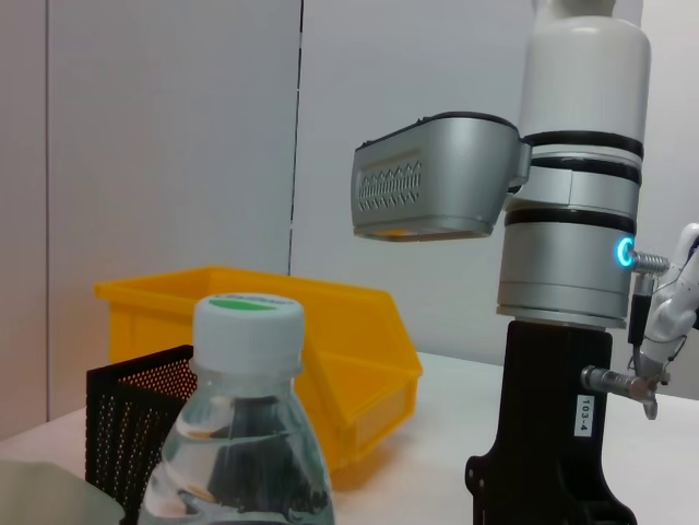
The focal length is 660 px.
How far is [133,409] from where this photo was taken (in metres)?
0.324

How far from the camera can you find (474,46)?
0.794m

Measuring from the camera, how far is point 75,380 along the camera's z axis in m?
0.573

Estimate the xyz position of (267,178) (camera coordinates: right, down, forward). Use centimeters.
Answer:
(-9.3, -10.8, 82.8)

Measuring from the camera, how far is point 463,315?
837mm

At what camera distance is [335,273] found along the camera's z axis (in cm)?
89.1

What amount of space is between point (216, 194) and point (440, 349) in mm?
345

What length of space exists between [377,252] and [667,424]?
1.271 ft

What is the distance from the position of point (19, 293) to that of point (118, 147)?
156mm

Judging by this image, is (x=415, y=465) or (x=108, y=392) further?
(x=415, y=465)

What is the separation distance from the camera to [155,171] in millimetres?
636

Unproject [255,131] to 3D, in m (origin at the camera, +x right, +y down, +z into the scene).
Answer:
(-0.103, -0.159, 0.792)

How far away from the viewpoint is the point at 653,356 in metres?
1.889

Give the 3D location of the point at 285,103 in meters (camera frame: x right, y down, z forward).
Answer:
(-0.072, -0.208, 0.852)

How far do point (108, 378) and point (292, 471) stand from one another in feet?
0.579

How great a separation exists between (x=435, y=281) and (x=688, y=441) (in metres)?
0.339

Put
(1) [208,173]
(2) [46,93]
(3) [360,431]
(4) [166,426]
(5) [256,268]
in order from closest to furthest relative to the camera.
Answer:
(4) [166,426] < (3) [360,431] < (2) [46,93] < (1) [208,173] < (5) [256,268]

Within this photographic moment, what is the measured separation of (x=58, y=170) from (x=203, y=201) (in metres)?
0.196

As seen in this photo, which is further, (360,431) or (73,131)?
(73,131)

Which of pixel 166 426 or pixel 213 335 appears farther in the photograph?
pixel 166 426

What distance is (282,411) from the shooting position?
19.5 centimetres

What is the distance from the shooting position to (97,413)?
0.337 metres

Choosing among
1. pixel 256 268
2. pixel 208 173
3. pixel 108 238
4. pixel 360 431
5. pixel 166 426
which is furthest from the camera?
pixel 256 268
